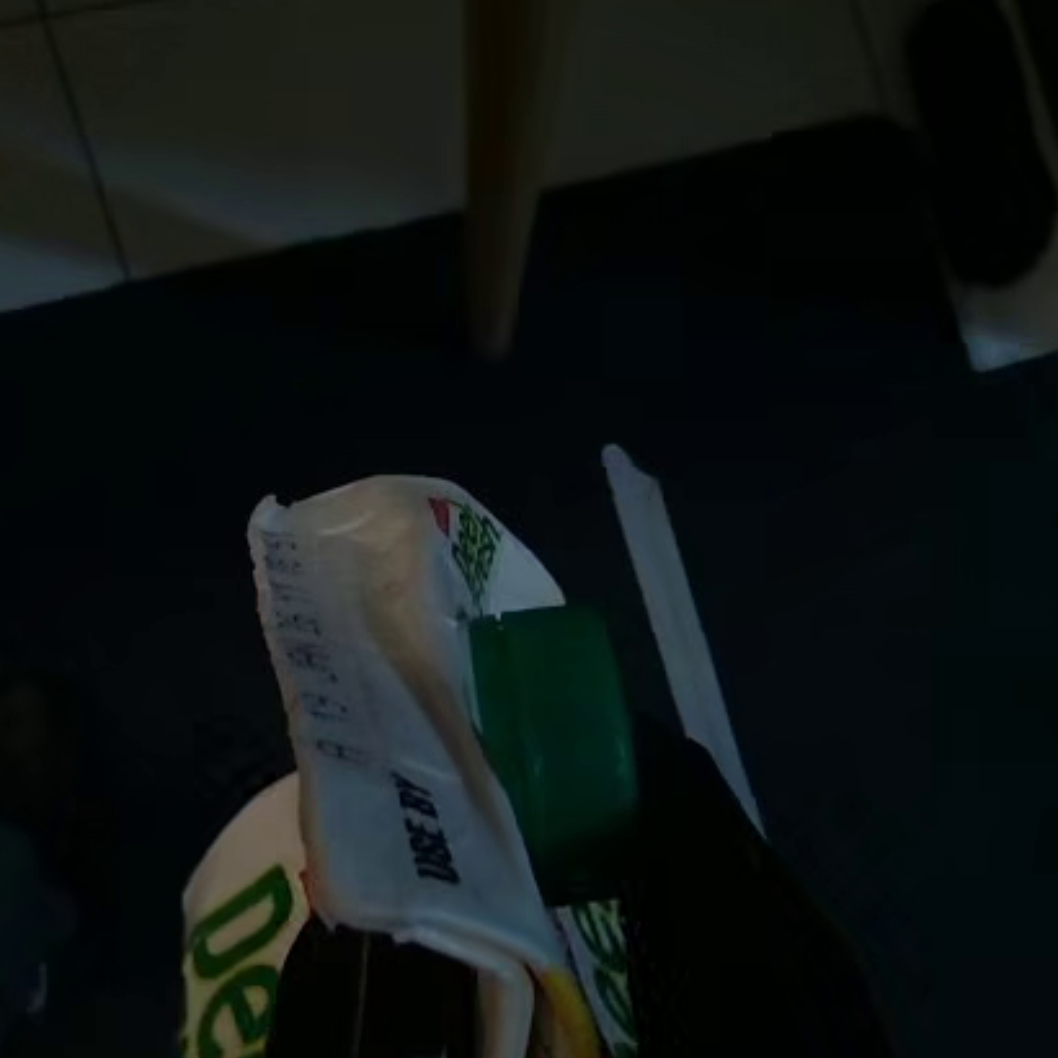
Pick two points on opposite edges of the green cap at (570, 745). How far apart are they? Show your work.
Real size ~ 1.2 cm
Opposite edges: (490, 764), (631, 732)
Size in the image = sqrt((631 - 490)**2 + (764 - 732)**2) = 145 px
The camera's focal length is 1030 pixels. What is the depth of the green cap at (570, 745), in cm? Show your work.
Depth = focal length * real size / size in the image = 1030 * 1.2 / 145 = 8.5 cm
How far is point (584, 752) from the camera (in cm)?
8.1
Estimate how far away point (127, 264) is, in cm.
69.3
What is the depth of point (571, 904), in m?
0.09
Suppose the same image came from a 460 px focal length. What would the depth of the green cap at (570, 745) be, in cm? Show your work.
Depth = focal length * real size / size in the image = 460 * 1.2 / 145 = 3.8 cm
